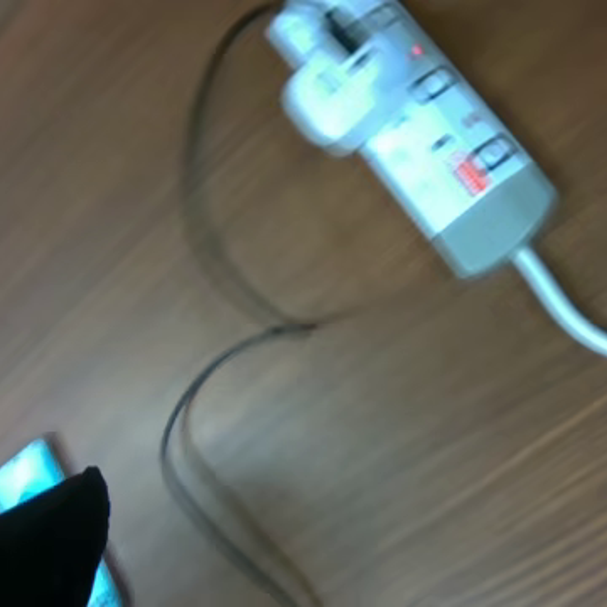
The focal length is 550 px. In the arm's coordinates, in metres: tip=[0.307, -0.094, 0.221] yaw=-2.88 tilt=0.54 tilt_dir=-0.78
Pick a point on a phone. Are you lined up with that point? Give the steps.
Phone: at (31, 472)
Going straight down, the gripper lands at: (492, 373)
Offset right in the picture ≈ -0.351 m
Offset up in the picture ≈ -0.089 m
Picture right, in the arm's axes = (cos(yaw), sin(yaw)) = (cos(-2.88), sin(-2.88)) = (-0.966, -0.259)
Picture up, in the arm's axes = (-sin(yaw), cos(yaw)) = (0.259, -0.966)
Move = offset right · picture right + offset up · picture up = -0.351 · (-0.966, -0.259) + (-0.089) · (0.259, -0.966) = (0.316, 0.177) m
Goal = tip + move = (0.307, -0.094) + (0.316, 0.177) = (0.623, 0.083) m
Distance to move = √(0.316² + 0.177²) = 0.362 m
Lined up (within 0.02 m)? 0.362 ≥ 0.02, so no
